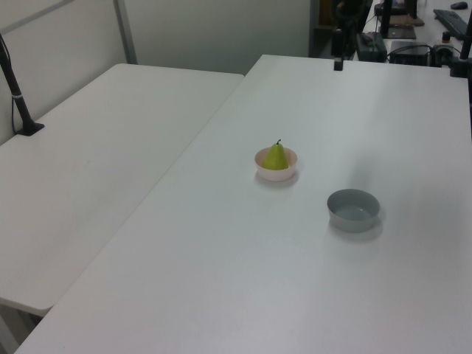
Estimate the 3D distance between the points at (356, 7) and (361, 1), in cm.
1.6
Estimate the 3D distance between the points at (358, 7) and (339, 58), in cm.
11.8
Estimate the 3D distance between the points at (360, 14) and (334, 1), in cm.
6.7
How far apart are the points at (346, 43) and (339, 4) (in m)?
0.089
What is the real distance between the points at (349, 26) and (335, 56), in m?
0.085
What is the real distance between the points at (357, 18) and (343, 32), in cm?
5.1
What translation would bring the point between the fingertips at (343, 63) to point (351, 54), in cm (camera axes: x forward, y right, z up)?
2.3, 2.6, 2.8
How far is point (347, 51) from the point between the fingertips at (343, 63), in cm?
4.5
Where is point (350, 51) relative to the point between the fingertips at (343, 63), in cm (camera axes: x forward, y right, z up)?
2.0, 2.4, 3.3
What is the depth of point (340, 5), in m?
1.007
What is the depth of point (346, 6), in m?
1.002
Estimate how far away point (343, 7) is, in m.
1.005
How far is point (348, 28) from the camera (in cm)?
104.8
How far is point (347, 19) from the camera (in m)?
1.018
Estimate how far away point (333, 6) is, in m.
1.020
